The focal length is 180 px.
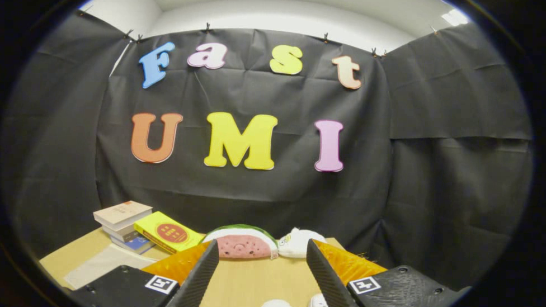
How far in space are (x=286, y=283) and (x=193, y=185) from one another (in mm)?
700

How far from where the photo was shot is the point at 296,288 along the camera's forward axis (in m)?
0.394

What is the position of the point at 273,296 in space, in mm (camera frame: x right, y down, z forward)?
(4, 467, 355)

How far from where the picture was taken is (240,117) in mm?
934

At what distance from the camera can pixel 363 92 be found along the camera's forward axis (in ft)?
3.246

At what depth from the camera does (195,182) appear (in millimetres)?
875

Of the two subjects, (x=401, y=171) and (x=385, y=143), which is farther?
(x=385, y=143)

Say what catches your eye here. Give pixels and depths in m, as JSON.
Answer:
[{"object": "wooden table", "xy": [241, 292], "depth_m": 0.361}]

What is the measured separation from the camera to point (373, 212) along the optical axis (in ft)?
3.045

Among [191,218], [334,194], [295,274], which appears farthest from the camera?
[334,194]

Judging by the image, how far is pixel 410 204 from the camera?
74.3cm

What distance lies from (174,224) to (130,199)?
46.8 cm

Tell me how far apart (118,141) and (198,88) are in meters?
0.648

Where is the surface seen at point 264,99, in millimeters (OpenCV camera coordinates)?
(-43, -341, 948)

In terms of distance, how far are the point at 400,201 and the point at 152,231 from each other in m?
1.261

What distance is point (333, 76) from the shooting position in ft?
3.274

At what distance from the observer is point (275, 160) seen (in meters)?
0.931

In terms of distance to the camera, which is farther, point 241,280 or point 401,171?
point 401,171
